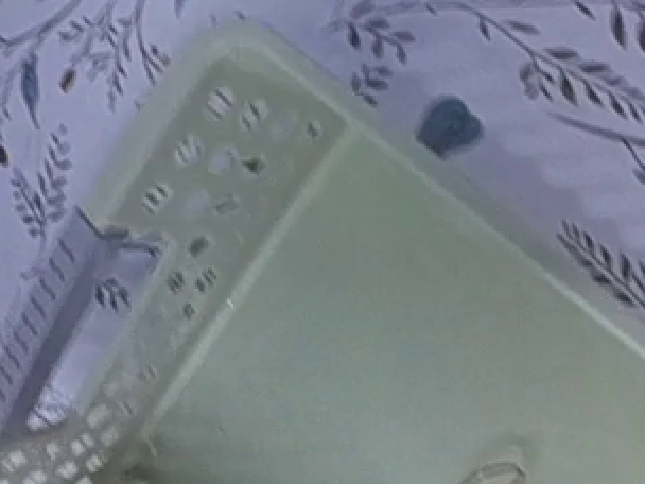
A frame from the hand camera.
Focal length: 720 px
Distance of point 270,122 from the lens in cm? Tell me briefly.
The distance between the lens and point 270,122 is 20.2 centimeters.
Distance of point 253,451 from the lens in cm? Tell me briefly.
The distance between the lens and point 253,451 is 25.6 centimeters.
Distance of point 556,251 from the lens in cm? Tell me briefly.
The distance between the lens and point 556,251 is 21.1 centimeters.
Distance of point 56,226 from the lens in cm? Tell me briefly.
The distance between the lens and point 56,226 is 29.5 centimeters.
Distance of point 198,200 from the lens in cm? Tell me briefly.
The distance between the lens and point 198,200 is 20.0 centimeters.
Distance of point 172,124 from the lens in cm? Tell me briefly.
The distance between the lens and point 172,124 is 17.1 centimeters.
